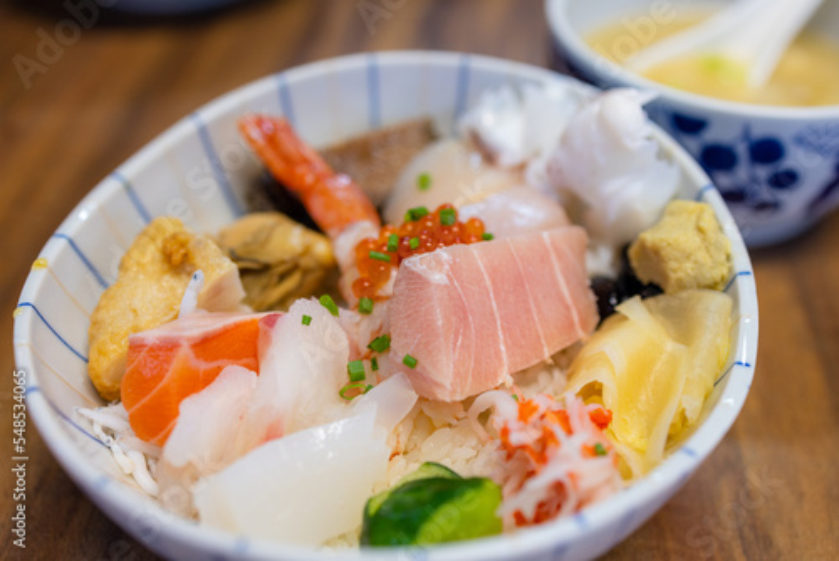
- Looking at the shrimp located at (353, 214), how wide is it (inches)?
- About 0.6 in.
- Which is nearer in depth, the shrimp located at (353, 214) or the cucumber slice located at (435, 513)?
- The cucumber slice.
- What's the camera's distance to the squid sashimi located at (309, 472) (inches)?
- About 8.2 in.
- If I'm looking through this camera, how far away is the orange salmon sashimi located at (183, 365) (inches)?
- About 8.8 in.
